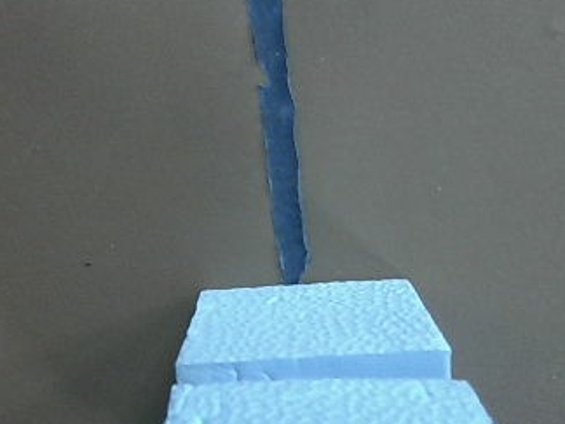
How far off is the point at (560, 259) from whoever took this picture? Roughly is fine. About 23 centimeters.
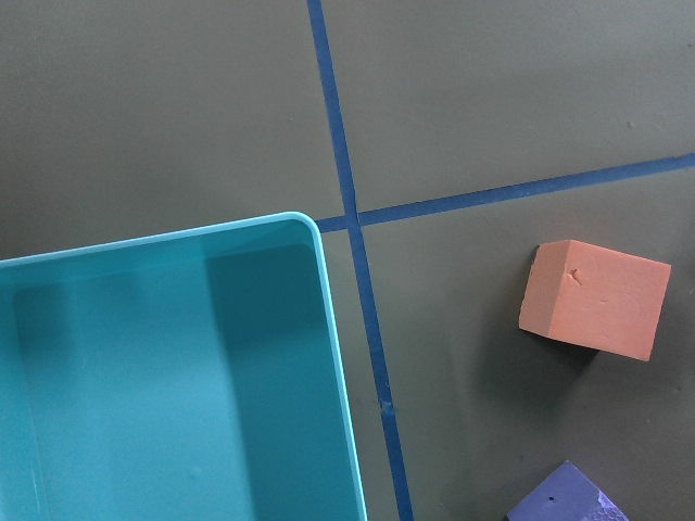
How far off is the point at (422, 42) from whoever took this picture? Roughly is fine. About 36 centimeters.
